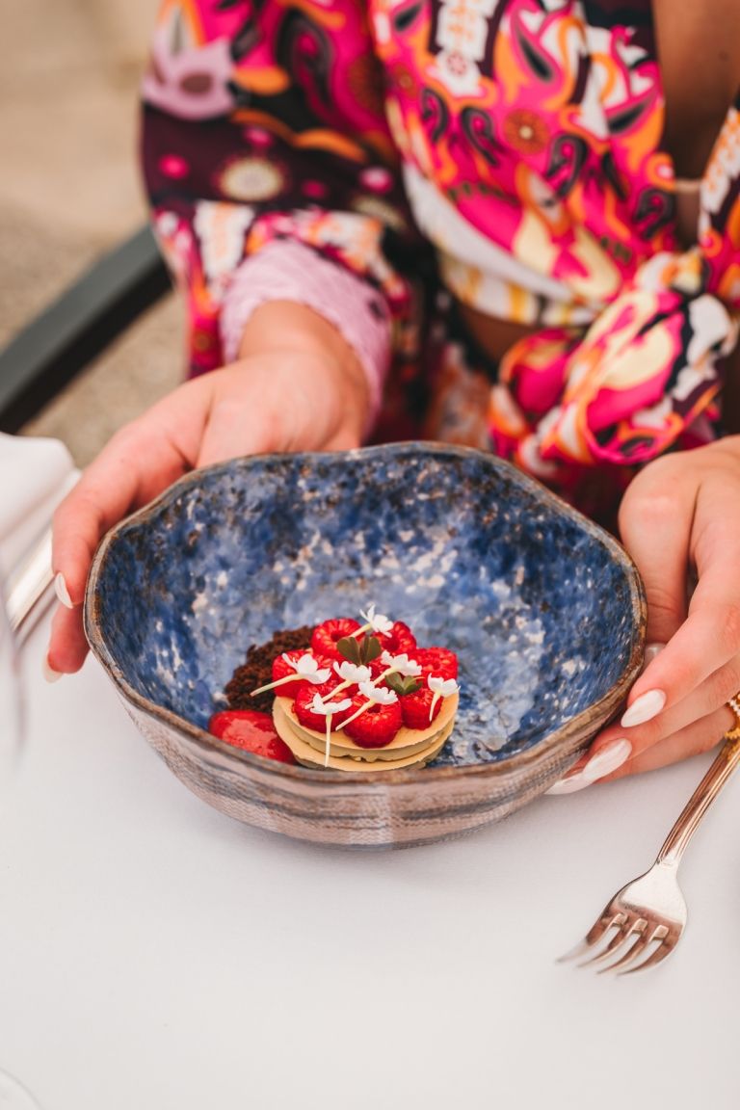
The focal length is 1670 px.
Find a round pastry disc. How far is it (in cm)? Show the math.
Pixel: (386, 752)
Opposite edges: (298, 736), (448, 734)
Span in the image = sqrt((448 - 298)^2 + (736 - 734)^2) = 150 px
Real span ≈ 4.9 cm
Depth = focal length * real span / span in the image = 1670 * 4.9 / 150 = 54.6 cm
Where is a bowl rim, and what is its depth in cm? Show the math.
Pixel: (381, 777)
Opposite edges: (83, 613), (643, 640)
Span in the image = sqrt((643 - 83)^2 + (640 - 613)^2) = 561 px
Real span ≈ 17.0 cm
Depth = focal length * real span / span in the image = 1670 * 17.0 / 561 = 50.6 cm
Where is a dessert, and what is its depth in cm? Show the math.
Pixel: (349, 694)
Opposite edges: (226, 694), (457, 696)
Span in the image = sqrt((457 - 226)^2 + (696 - 694)^2) = 231 px
Real span ≈ 7.6 cm
Depth = focal length * real span / span in the image = 1670 * 7.6 / 231 = 54.9 cm
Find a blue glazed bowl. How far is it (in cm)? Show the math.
Pixel: (347, 560)
Opposite edges: (86, 604), (640, 644)
Span in the image = sqrt((640 - 86)^2 + (644 - 604)^2) = 555 px
Real span ≈ 20.3 cm
Depth = focal length * real span / span in the image = 1670 * 20.3 / 555 = 61.1 cm
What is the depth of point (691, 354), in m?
0.676
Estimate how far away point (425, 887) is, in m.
0.517
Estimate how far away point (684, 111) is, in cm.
70.3
